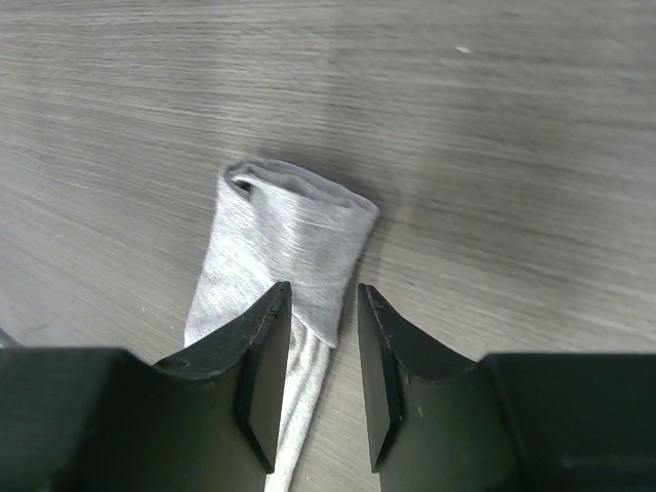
* **the spot at pixel 6,150 or the spot at pixel 179,118 nearer camera:** spot at pixel 179,118
* **the spot at pixel 118,133 camera distance (centimeters):** 26.4
* **far object the spot at pixel 291,46 vs the spot at pixel 100,327:** spot at pixel 100,327
* **distance the spot at pixel 100,327 to the spot at pixel 118,133 (centimeters):** 19.8
* **3D distance between the spot at pixel 179,118 and the spot at pixel 291,46 (centimeters):** 8.7
